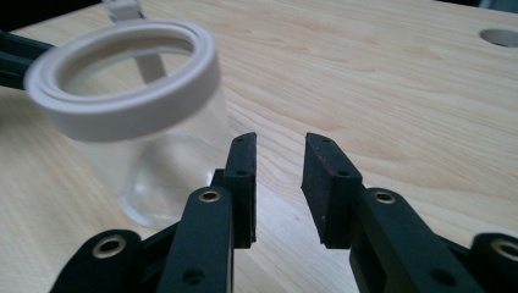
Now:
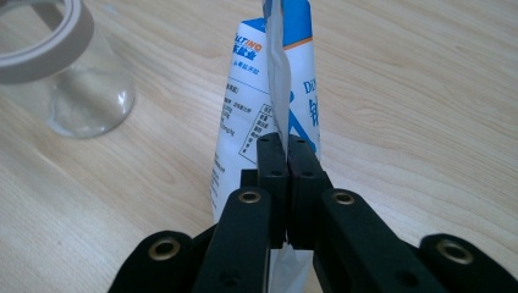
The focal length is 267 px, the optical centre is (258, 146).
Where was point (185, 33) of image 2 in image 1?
[292, 103]
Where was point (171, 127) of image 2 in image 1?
[289, 223]
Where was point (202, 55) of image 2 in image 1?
[318, 127]
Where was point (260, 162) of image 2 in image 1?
on the gripper
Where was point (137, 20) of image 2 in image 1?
[235, 89]
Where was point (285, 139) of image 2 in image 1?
moved
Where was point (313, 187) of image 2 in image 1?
on the gripper
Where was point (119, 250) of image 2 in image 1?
out of view
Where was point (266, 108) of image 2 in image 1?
out of view
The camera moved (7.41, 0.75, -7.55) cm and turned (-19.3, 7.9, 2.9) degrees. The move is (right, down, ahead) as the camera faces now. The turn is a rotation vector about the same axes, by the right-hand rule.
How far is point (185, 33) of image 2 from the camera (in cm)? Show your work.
Same point in image 1: (292, 103)
Lens distortion: small
Corrected for the turn = (292, 103) rotated by (19.3, -7.9, -2.9) degrees = (252, 1)
Disparity in x = 252 - 185 = 67 px
Pixels from centre = 252 - 258 = -6 px
Depth = (focal length * move right - pixels from centre * move ahead) / disparity = (267 * 7.41 - (-6) * (-7.55)) / 67 = (1978.47 - 45.3) / 67 = 1933.17 / 67 = 28.9 cm
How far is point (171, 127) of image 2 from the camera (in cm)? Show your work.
Same point in image 1: (289, 223)
Lens distortion: small
Corrected for the turn = (289, 223) rotated by (19.3, -7.9, -2.9) degrees = (253, 130)
Disparity in x = 253 - 171 = 82 px
Pixels from centre = 253 - 258 = -5 px
Depth = (focal length * move right - pixels from centre * move ahead) / disparity = (267 * 7.41 - (-5) * (-7.55)) / 82 = (1978.47 - 37.75) / 82 = 1940.72 / 82 = 23.7 cm
